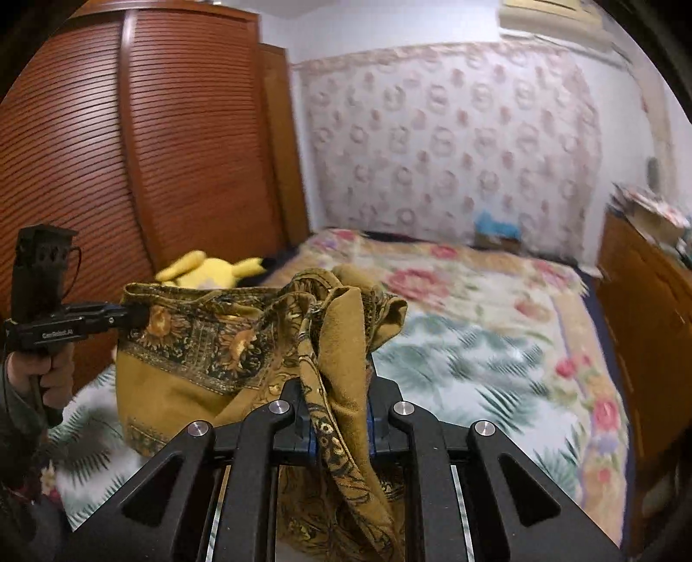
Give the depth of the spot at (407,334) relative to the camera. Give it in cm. Approx. 73.0 centimetres.
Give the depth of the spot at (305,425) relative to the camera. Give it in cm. Approx. 7.2 centimetres.
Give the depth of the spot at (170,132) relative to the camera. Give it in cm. Approx. 72.0 centimetres.
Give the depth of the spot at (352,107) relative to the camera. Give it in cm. Approx. 167.4 centimetres.
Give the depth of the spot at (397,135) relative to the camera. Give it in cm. Approx. 164.3 centimetres.
